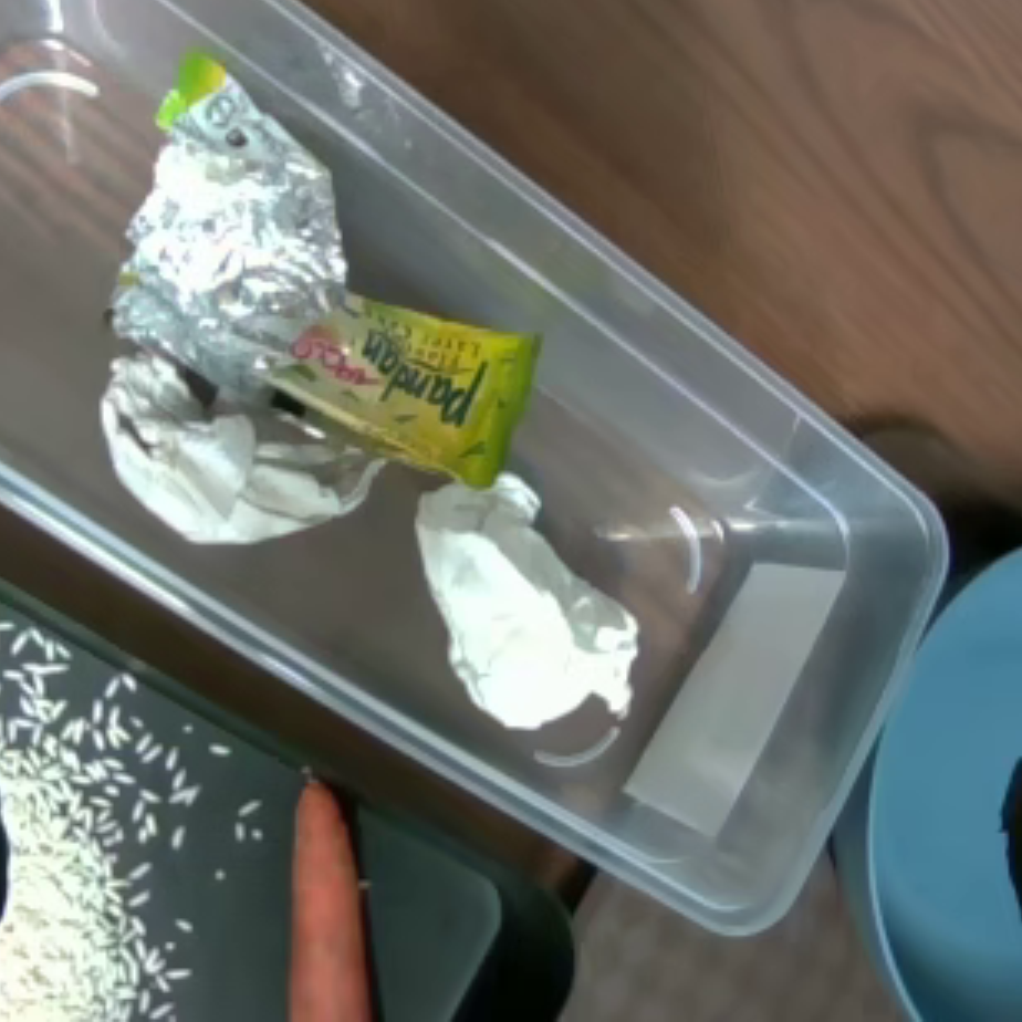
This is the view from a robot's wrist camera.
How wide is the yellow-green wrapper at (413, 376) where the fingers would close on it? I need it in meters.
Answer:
0.068
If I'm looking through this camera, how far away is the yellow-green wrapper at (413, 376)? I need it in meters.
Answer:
0.322
